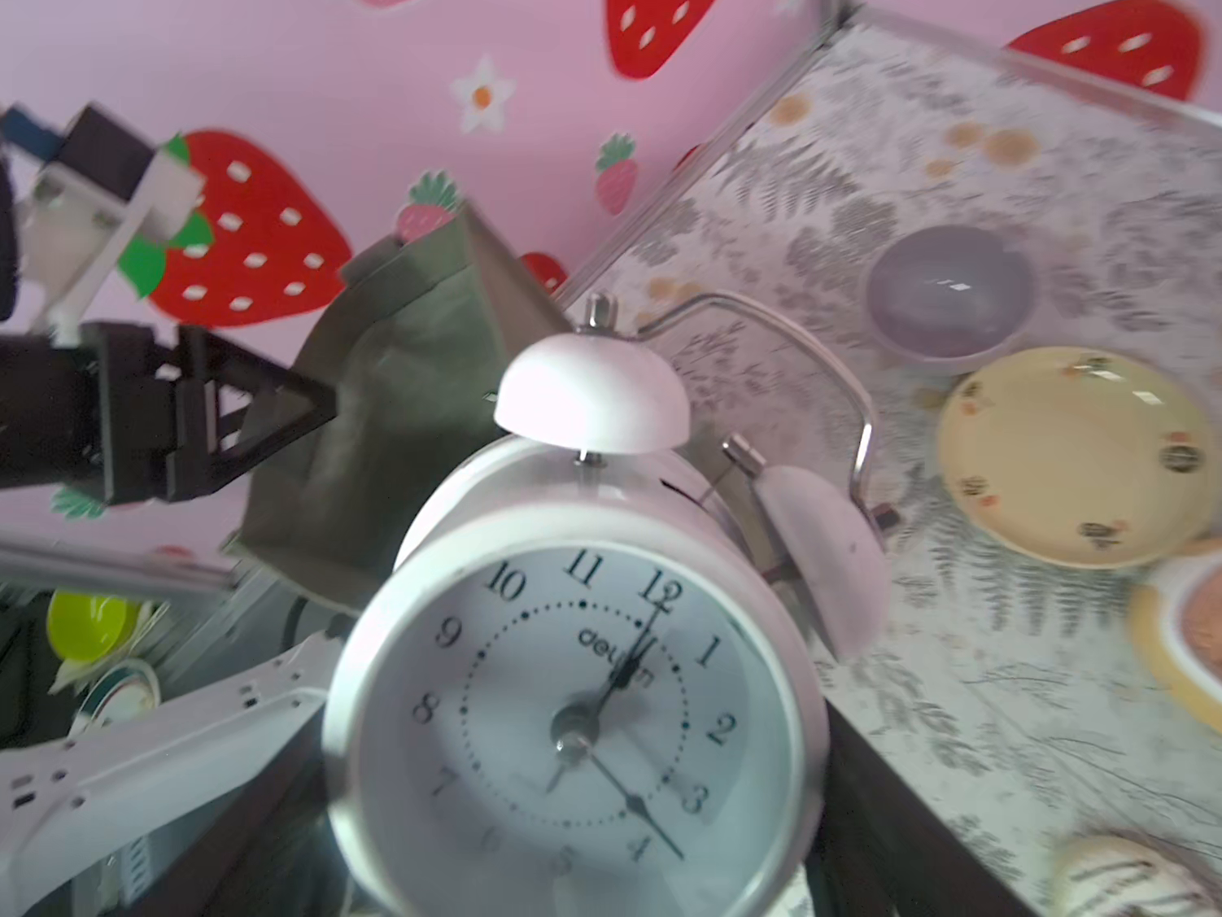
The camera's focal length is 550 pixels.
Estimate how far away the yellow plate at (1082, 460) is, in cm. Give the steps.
True size ≈ 14.8 cm
Edges: (1080, 348), (1080, 567)
Size in pixels = 567 - 348 = 219 px
Distance from the camera = focal length × true size / size in pixels = 550 × 14.8 / 219 = 37.2 cm
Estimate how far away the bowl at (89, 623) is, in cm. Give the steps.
True size ≈ 11.6 cm
Edges: (46, 623), (132, 633)
Size in pixels = √((132 - 46)² + (633 - 623)²) = 87 px
Distance from the camera = focal length × true size / size in pixels = 550 × 11.6 / 87 = 73.3 cm
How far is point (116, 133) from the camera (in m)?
0.227
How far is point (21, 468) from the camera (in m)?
0.199
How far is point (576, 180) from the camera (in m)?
0.633
